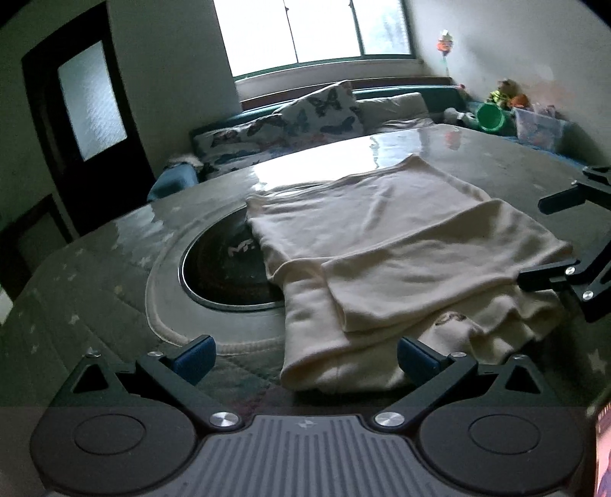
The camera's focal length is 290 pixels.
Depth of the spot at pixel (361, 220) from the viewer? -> 31.5 cm
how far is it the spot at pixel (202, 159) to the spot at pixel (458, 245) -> 183.9 cm
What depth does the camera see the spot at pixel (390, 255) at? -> 23.6 cm
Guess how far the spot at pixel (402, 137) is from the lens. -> 60.0 cm
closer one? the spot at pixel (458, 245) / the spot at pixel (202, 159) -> the spot at pixel (458, 245)
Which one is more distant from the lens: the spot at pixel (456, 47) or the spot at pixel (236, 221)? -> the spot at pixel (456, 47)
